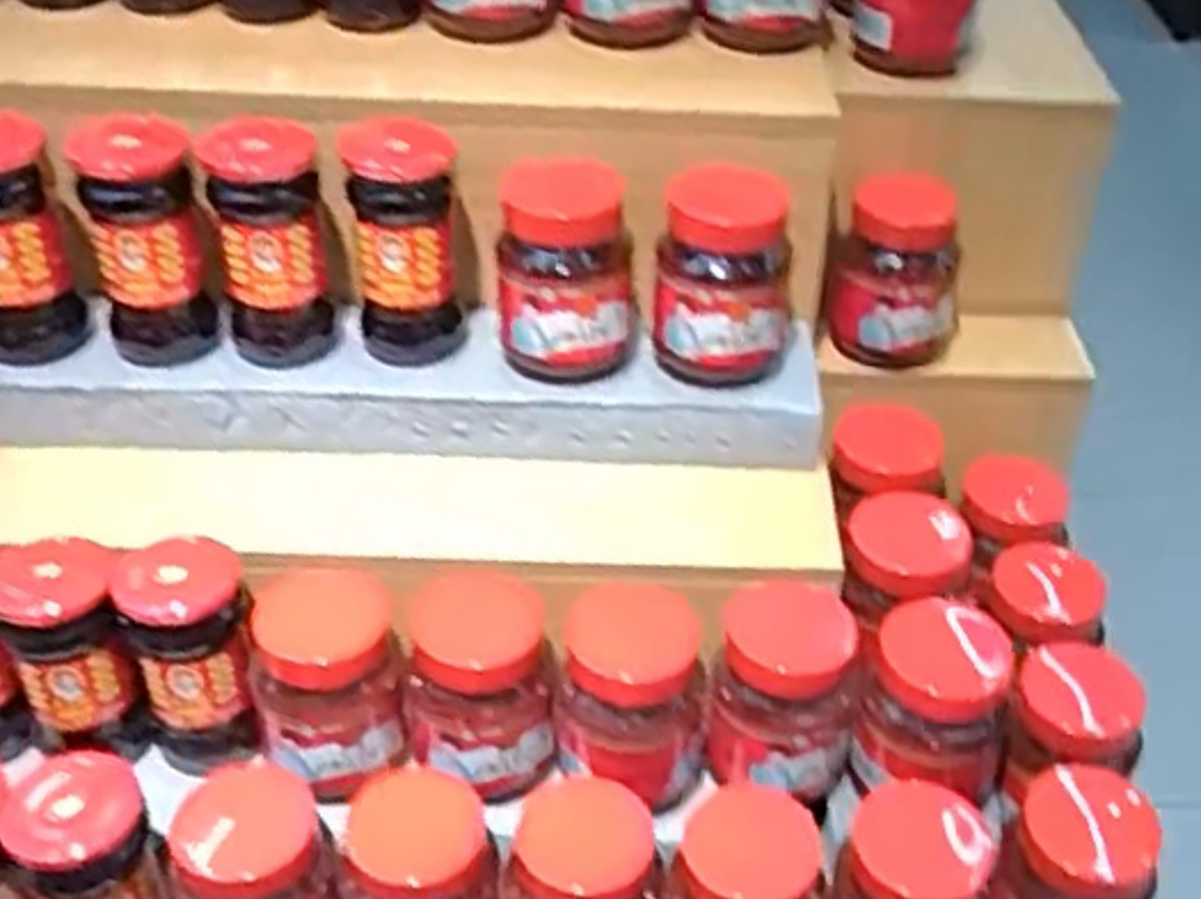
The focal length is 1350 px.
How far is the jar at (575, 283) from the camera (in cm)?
81.0
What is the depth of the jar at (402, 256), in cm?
81.4
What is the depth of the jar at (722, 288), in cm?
81.3
